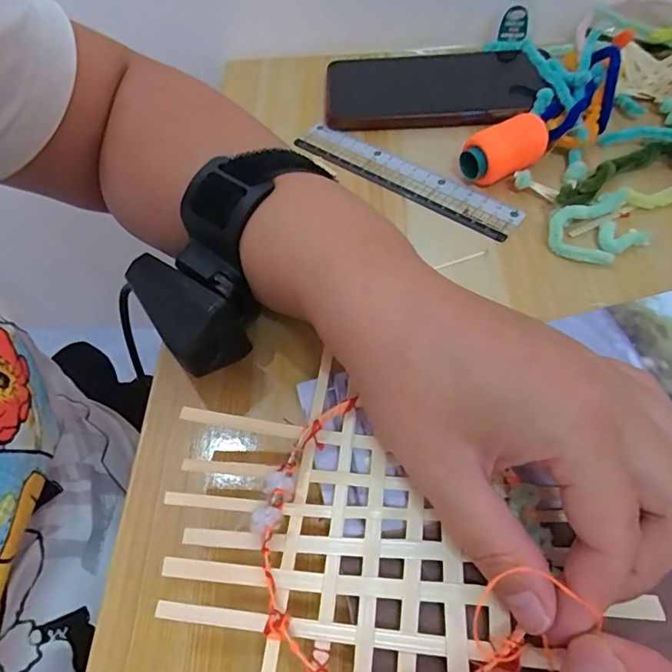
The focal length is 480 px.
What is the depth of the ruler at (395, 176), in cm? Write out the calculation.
Edges: (306, 132), (514, 229)
Actual size ≈ 14.7 cm
Apparent size = sqrt((514 - 306)^2 + (229 - 132)^2) = 230 px
Depth = focal length * actual size / apparent size = 480 * 14.7 / 230 = 30.7 cm
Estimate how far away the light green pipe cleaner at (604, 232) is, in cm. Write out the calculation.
Edges: (562, 258), (646, 232)
Actual size ≈ 4.8 cm
Apparent size = sqrt((646 - 562)^2 + (258 - 232)^2) = 88 px
Depth = focal length * actual size / apparent size = 480 * 4.8 / 88 = 26.2 cm
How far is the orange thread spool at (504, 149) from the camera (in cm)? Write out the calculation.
Edges: (460, 170), (547, 128)
Actual size ≈ 5.9 cm
Apparent size = sqrt((547 - 460)^2 + (170 - 128)^2) = 97 px
Depth = focal length * actual size / apparent size = 480 * 5.9 / 97 = 29.2 cm
